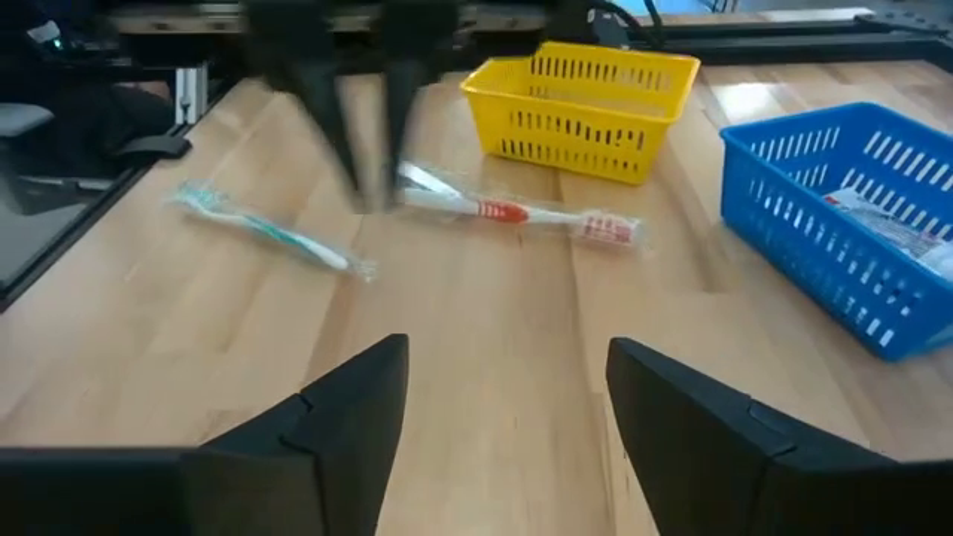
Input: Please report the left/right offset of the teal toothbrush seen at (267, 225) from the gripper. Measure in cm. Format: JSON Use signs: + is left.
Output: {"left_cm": 14.4}
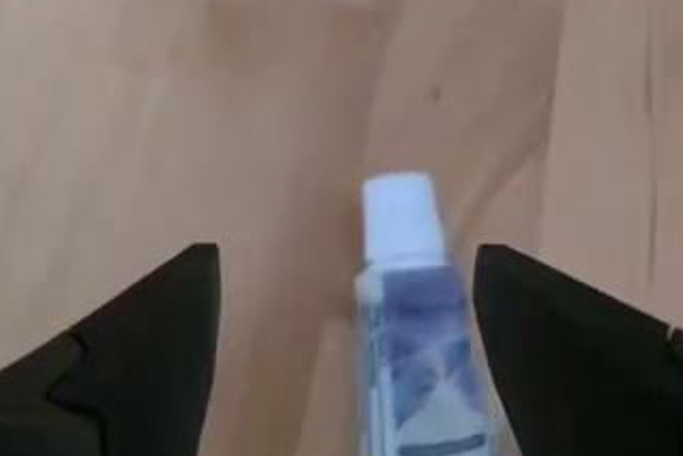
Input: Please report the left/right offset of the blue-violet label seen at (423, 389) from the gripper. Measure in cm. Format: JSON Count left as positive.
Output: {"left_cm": -1.6}
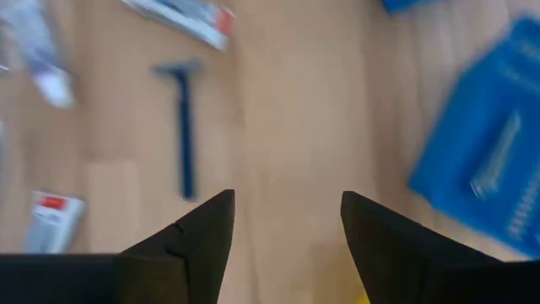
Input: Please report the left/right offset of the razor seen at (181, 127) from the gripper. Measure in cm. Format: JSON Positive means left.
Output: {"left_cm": 8.4}
